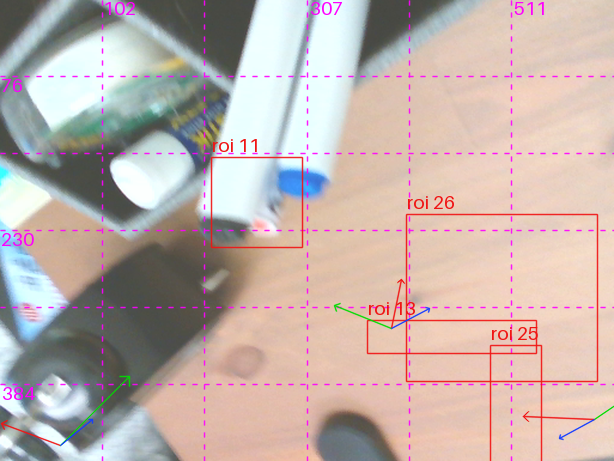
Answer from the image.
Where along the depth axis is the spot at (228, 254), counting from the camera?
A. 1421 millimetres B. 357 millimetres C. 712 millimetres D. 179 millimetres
B
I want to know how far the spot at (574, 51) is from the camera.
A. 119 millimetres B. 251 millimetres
B
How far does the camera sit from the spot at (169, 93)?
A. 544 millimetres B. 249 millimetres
B
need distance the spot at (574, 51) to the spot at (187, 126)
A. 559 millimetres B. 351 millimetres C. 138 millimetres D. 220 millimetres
C
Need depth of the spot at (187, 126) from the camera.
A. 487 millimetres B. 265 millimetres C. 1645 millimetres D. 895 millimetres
B
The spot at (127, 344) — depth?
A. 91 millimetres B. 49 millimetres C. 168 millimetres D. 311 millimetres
D
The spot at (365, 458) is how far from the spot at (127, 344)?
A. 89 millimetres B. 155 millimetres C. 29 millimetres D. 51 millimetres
B
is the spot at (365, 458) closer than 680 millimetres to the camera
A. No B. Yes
B
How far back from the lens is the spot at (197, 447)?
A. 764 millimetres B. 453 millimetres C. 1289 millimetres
B
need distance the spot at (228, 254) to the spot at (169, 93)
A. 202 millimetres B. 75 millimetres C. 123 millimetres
C
